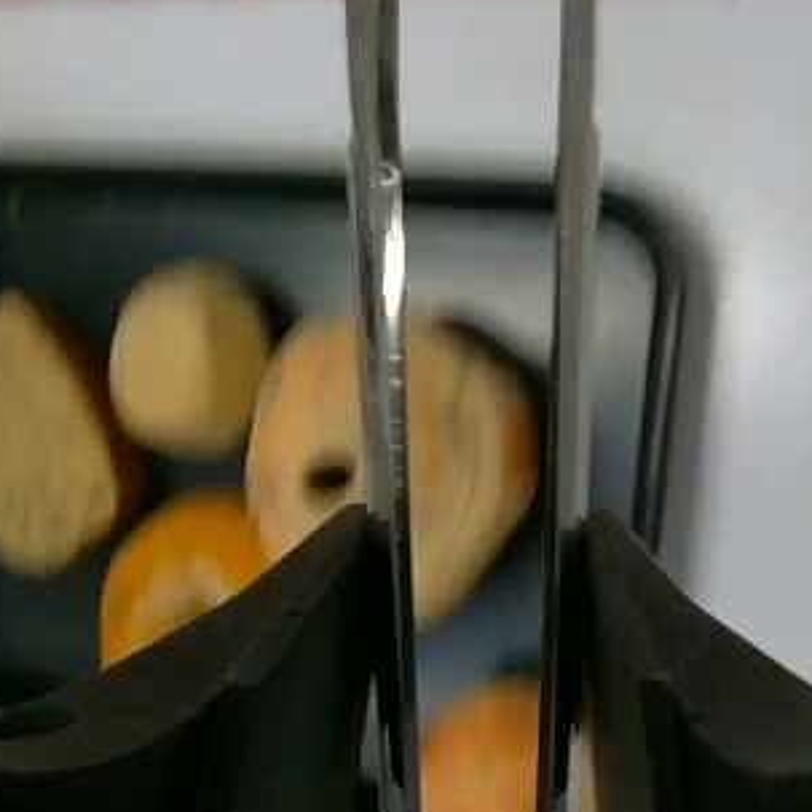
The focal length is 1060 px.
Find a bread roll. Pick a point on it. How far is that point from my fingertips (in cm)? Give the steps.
Where the fingertips would meet: at (478, 529), depth ~ 14.9 cm
Bread roll: at (188, 355), depth ~ 38.3 cm
Forward = object depth - fingertip depth = 38.3 - 14.9 = 23.4 cm
Right of the fingertips ~ -11.5 cm
Down from the fingertips ~ -3.3 cm
Distance = sqrt(forward**2 + right**2 + down**2) = sqrt(23.4**2 + (-11.5)**2 + (-3.3)**2) = 26.3 cm
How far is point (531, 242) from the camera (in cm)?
36.7
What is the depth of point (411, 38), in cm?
38.5
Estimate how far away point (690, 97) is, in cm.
34.7
